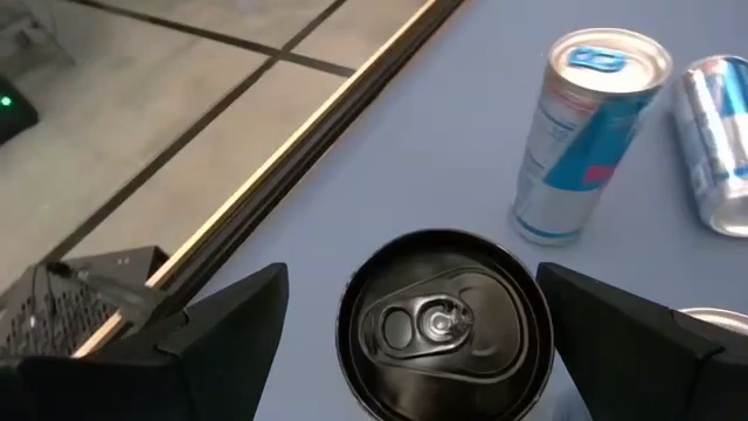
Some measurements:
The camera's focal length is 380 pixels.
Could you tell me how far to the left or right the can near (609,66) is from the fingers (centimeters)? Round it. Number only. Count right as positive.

+10

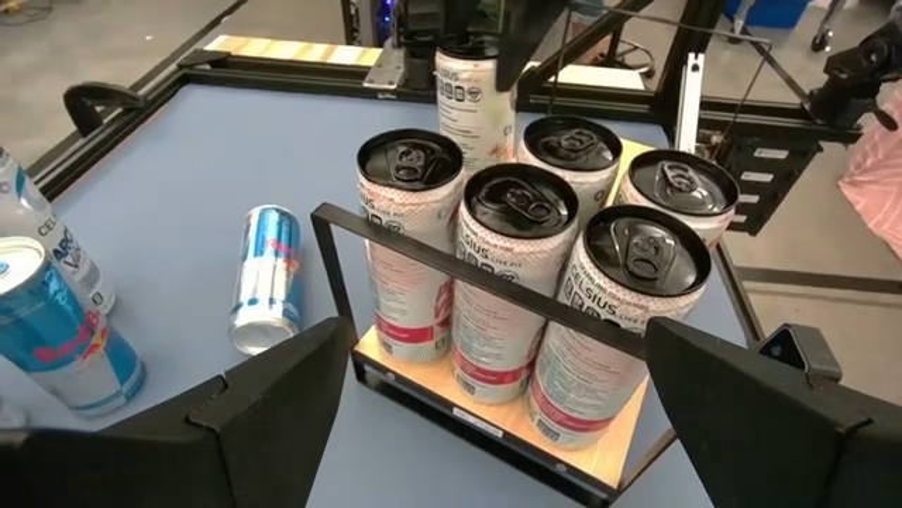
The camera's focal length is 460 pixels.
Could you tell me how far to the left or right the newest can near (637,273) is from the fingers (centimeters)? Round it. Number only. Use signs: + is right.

+6

